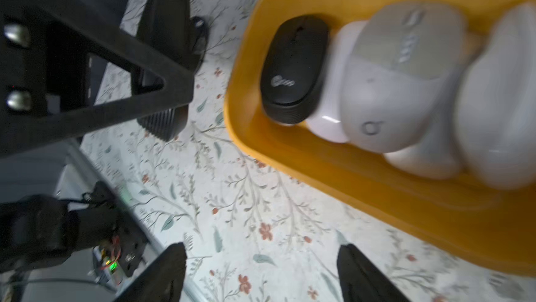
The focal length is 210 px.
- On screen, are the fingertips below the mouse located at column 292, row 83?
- Yes.
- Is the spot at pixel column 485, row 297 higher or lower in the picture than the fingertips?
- Lower.
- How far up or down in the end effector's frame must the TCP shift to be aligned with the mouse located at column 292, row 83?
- 2 in up.
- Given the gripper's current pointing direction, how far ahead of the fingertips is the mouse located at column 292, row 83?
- Roughly 5 in.
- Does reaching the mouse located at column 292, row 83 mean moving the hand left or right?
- Right!
